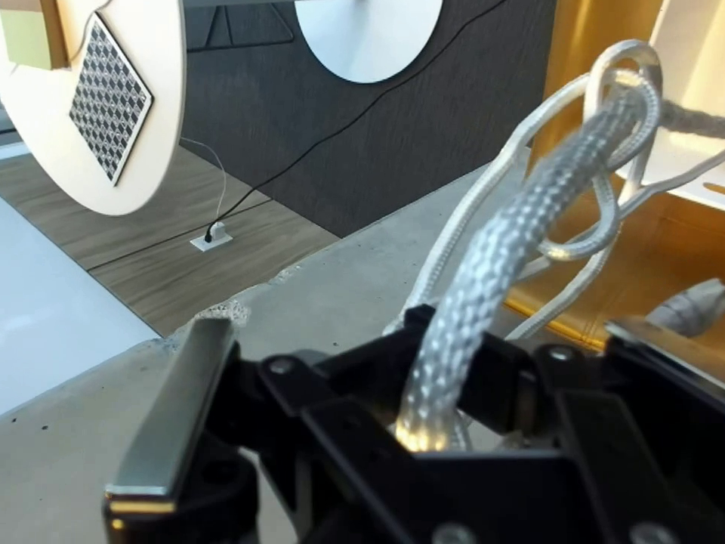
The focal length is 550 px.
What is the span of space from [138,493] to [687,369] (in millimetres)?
111

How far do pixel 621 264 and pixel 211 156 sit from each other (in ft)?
7.427

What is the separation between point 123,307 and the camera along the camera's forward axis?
176.7cm

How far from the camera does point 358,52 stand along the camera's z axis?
78.21 inches

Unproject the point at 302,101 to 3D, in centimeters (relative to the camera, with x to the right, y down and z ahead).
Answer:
(-24.4, -68.6, 222.1)

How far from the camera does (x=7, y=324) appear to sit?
1.626 m

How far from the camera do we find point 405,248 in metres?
1.077

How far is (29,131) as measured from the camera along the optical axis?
4.413 feet

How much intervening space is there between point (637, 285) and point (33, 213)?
2.176 meters

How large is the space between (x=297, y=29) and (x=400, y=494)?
2.272m

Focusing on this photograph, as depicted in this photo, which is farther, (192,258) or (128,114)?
(192,258)

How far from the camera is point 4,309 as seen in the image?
1.676m

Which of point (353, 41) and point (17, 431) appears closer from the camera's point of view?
point (17, 431)

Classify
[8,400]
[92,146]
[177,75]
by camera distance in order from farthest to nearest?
[8,400], [92,146], [177,75]

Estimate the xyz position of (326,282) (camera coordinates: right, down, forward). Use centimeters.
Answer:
(-6.3, 1.9, 95.7)

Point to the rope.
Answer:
(513, 243)

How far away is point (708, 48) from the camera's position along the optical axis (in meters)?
0.749

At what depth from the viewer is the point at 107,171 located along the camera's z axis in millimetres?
1177
